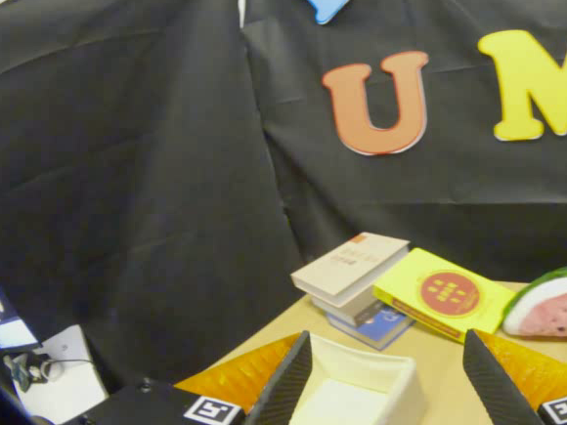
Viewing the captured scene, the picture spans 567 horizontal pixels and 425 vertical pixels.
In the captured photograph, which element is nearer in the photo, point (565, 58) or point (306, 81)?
point (565, 58)

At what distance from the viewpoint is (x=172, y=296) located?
972mm

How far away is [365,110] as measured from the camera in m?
0.825

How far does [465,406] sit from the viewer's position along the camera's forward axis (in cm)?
34.2

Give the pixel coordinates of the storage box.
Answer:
(357, 420)

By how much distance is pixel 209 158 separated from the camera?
1017mm

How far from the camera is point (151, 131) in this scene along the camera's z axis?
0.910 meters

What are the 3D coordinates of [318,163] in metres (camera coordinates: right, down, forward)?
(0.107, -0.177, 0.992)

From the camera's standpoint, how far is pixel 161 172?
0.943 m

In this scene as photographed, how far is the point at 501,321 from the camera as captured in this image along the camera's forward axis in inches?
18.05

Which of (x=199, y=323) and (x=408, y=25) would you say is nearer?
(x=408, y=25)

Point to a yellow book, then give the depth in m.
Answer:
(444,295), 0.538 m

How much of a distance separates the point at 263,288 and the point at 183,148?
0.616m

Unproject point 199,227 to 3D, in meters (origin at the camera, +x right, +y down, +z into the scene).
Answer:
(-0.281, 0.056, 1.014)

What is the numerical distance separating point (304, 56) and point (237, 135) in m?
0.375

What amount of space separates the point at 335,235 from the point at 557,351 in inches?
31.15

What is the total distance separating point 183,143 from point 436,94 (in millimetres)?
772

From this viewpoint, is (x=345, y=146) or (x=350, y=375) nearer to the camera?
(x=350, y=375)

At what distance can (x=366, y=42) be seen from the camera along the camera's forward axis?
0.747 m
